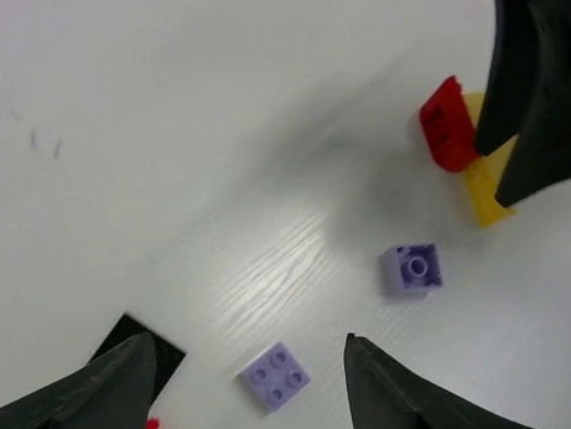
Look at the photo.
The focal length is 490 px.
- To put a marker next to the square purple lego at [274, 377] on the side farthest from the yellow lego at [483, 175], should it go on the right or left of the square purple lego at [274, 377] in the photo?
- left
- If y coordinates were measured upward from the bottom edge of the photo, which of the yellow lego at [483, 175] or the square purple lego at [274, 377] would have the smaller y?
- the square purple lego
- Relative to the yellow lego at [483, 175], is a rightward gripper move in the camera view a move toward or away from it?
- toward
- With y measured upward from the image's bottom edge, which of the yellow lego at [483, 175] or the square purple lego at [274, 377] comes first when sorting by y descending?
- the yellow lego
